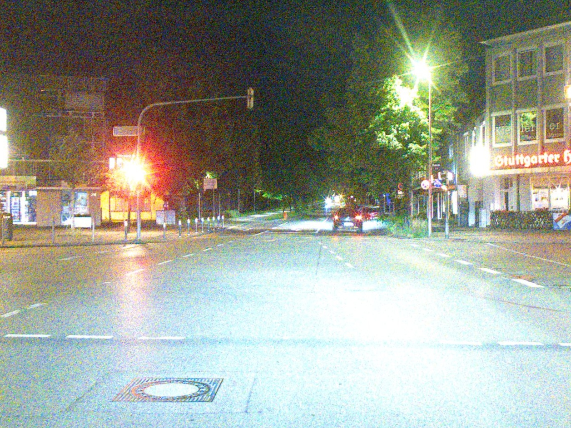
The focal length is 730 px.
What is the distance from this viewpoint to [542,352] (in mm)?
7662

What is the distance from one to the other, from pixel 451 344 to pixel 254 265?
36.6 feet

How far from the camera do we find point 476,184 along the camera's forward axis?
50852 mm

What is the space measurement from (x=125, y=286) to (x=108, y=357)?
6505 millimetres

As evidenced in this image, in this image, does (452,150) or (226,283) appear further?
(452,150)

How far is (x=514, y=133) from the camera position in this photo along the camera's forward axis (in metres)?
38.8

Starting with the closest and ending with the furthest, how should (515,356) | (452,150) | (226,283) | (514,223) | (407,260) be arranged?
(515,356) → (226,283) → (407,260) → (514,223) → (452,150)

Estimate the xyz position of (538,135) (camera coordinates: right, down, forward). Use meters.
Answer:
(13.22, -3.89, 37.64)

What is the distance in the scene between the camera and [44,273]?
17.0 metres

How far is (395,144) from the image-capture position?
38.4 m

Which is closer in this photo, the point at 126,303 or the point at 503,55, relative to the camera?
the point at 126,303

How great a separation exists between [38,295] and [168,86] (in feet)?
156

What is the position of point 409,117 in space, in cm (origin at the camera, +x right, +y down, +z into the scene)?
(658, -487, 3860)

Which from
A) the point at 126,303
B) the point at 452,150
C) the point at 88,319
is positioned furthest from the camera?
the point at 452,150

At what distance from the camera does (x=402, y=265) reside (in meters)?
19.6

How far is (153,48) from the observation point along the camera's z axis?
199 feet

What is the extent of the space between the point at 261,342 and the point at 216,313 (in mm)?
2406

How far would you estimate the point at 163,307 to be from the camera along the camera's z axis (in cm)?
1098

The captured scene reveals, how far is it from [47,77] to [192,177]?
13.1m

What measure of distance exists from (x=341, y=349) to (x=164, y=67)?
5592cm

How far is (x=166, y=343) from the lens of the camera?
26.6ft

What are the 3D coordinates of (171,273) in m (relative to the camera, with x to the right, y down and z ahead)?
(-2.53, 1.25, 16.46)
